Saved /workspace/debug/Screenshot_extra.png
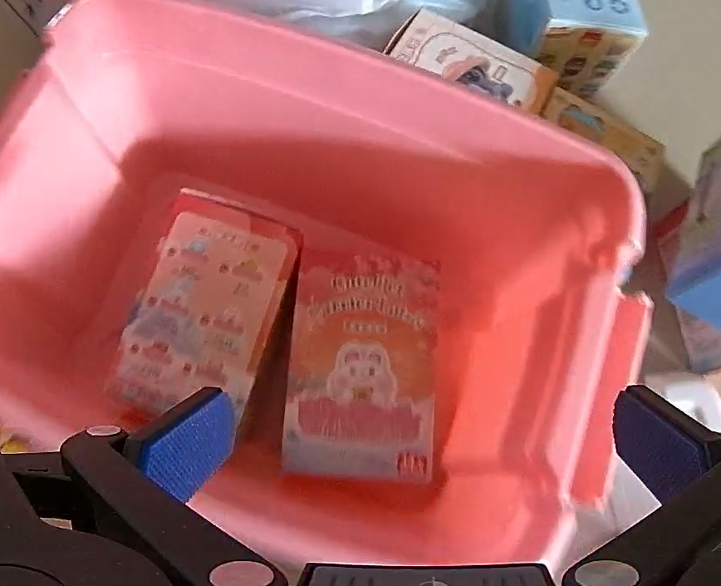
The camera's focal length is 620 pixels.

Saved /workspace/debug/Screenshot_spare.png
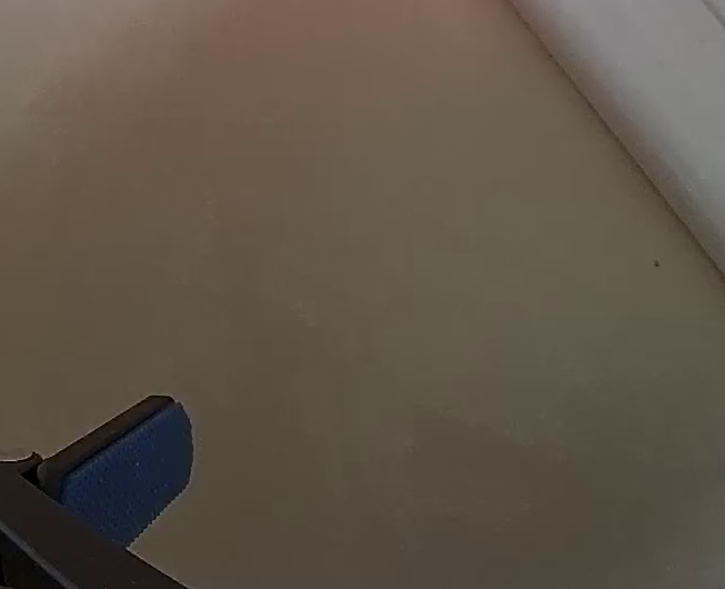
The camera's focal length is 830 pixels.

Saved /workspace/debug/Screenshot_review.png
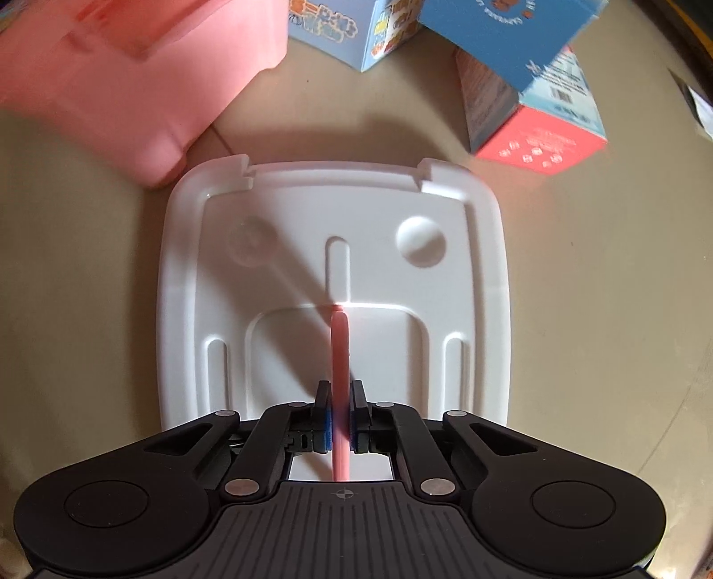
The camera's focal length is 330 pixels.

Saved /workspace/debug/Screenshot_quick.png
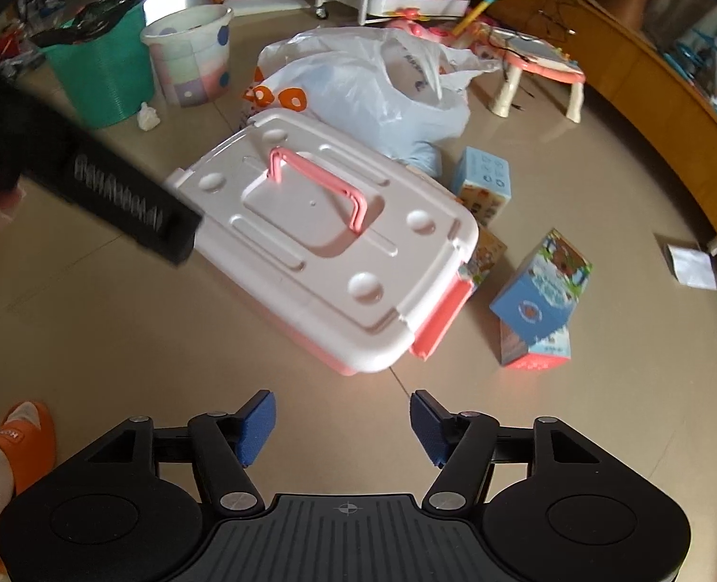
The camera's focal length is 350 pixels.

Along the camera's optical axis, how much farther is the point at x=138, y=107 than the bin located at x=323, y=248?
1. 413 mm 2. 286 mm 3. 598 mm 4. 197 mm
2. 286 mm
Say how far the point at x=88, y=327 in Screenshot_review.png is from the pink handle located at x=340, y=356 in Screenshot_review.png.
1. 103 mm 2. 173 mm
2. 173 mm
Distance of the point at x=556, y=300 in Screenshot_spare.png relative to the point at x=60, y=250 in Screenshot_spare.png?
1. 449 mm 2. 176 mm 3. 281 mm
2. 176 mm
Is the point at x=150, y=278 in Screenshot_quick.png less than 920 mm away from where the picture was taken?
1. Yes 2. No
1. Yes
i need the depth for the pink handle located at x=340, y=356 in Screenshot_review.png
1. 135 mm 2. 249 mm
1. 135 mm
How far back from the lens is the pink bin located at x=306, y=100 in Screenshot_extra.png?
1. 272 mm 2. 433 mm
1. 272 mm
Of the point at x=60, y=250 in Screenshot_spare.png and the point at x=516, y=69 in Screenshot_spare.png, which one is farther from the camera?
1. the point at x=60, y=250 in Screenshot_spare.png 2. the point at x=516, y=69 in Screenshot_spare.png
1. the point at x=60, y=250 in Screenshot_spare.png
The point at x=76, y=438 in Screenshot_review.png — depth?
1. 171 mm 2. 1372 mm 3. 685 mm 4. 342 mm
1. 171 mm
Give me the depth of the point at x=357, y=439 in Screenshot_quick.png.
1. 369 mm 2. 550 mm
1. 369 mm
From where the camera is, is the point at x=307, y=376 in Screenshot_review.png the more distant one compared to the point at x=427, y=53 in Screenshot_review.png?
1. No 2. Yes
1. No
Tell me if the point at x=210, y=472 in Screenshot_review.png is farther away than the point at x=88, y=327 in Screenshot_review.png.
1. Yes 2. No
2. No
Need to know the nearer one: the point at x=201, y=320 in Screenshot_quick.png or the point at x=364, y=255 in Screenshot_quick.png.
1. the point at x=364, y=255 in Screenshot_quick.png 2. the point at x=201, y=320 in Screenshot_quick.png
1. the point at x=364, y=255 in Screenshot_quick.png
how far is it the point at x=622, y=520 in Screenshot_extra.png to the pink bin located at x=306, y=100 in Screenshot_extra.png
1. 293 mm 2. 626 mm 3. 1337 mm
1. 293 mm
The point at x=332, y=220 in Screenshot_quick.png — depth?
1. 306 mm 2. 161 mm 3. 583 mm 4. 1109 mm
1. 306 mm
